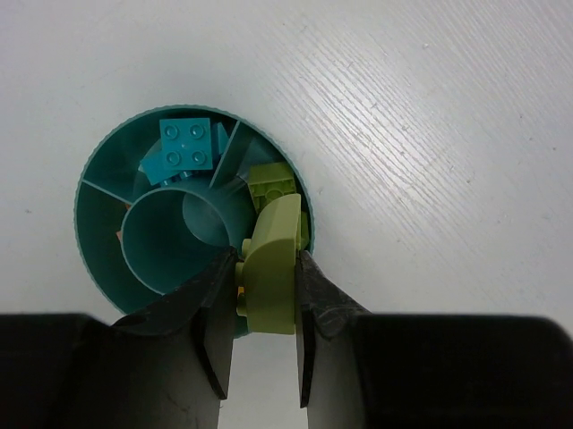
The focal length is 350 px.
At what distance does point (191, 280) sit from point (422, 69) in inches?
9.78

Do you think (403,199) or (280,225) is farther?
(403,199)

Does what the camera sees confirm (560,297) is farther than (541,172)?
Yes

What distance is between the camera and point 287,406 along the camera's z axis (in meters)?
0.34

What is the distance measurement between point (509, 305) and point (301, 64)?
10.57 inches

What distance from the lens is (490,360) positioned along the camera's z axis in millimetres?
31

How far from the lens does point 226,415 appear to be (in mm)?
351

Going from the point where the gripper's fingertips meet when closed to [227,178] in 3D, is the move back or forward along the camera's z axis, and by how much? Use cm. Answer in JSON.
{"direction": "forward", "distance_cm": 8.0}

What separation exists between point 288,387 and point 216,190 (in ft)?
0.75

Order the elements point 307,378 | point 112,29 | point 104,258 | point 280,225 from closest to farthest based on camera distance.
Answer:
point 307,378 < point 280,225 < point 104,258 < point 112,29

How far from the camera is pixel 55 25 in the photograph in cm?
28.4

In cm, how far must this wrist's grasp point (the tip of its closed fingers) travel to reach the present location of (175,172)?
11.4

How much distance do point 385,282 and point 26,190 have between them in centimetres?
33.4

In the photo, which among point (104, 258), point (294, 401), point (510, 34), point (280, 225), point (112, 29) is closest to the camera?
point (280, 225)

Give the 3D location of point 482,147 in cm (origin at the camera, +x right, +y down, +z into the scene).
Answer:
(16.0, -5.6, 27.5)

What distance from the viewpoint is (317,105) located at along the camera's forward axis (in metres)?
0.28

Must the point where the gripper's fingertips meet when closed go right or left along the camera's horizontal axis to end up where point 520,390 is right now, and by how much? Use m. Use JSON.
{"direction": "right", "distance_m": 0.026}

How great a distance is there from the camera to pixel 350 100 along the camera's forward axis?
0.28 meters

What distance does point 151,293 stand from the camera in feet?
0.82

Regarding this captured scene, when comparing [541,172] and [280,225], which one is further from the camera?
[541,172]

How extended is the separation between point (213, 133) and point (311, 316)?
0.543ft

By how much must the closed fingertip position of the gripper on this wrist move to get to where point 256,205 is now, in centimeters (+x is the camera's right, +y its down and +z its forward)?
(-1.0, -2.5, 8.8)

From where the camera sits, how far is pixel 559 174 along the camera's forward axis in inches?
10.79

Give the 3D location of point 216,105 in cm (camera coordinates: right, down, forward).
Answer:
(-5.2, -9.2, 28.6)

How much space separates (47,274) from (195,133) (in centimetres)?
23.7

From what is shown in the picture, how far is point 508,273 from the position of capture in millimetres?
295

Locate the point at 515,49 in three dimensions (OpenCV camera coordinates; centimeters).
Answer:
(17.5, -12.5, 25.8)
